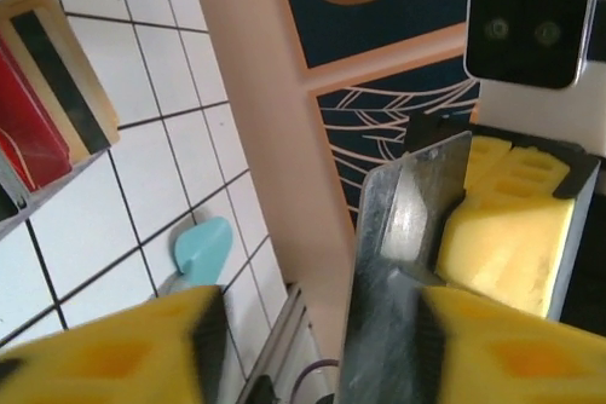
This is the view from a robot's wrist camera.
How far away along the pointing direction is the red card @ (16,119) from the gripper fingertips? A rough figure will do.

~6 inches.

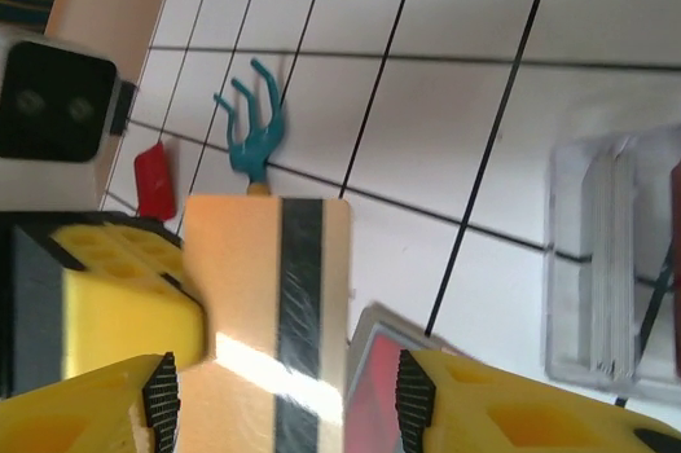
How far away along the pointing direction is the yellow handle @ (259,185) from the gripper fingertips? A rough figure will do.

~13 inches.

